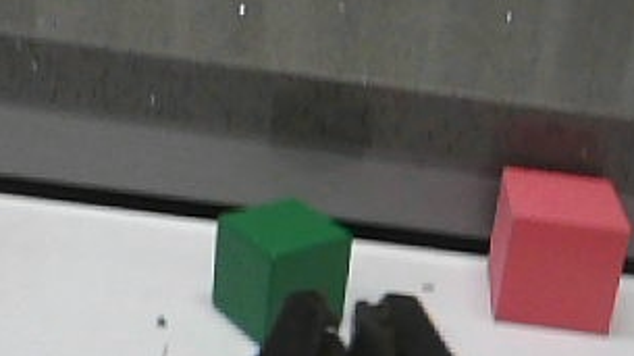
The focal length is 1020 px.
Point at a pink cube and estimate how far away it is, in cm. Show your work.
Pixel: (562, 223)
Edge pixels: (549, 326), (569, 175)
Apparent span = √((569 − 549)² + (326 − 175)²) = 152 px
True span ≈ 8.3 cm
Distance from the camera = focal length × true span / apparent span = 1020 × 8.3 / 152 = 55.7 cm
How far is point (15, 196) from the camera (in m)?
0.596
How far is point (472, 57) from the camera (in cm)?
62.9
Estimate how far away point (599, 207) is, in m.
0.530
